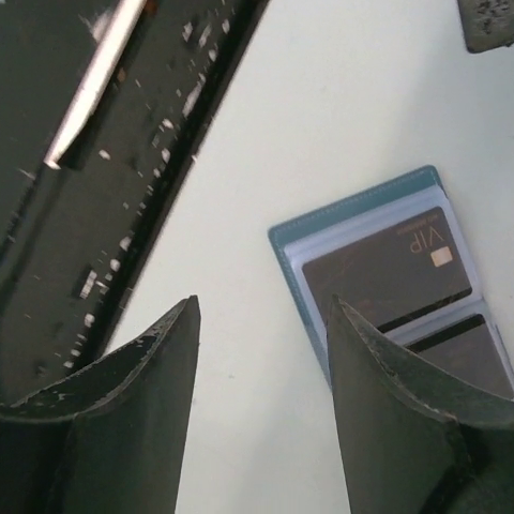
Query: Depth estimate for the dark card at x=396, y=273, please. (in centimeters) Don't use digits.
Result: Twenty-five centimetres.
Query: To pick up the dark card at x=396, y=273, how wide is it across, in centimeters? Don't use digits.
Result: Five centimetres.
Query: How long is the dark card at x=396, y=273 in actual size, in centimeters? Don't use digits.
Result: Eight centimetres.
